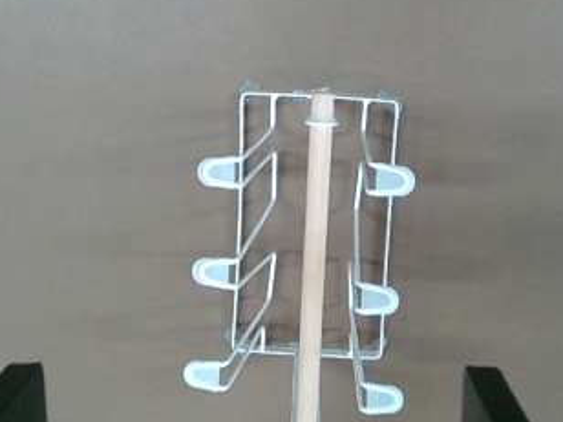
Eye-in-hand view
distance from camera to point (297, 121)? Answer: Roughly 59.7 centimetres from the viewpoint.
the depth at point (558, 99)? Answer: The depth is 58.5 centimetres.
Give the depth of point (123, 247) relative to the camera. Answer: Approximately 63.5 centimetres.
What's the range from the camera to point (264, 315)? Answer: It's 64.0 centimetres away.
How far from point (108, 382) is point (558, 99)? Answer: ~47.0 centimetres
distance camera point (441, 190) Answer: I'd say 60.8 centimetres.
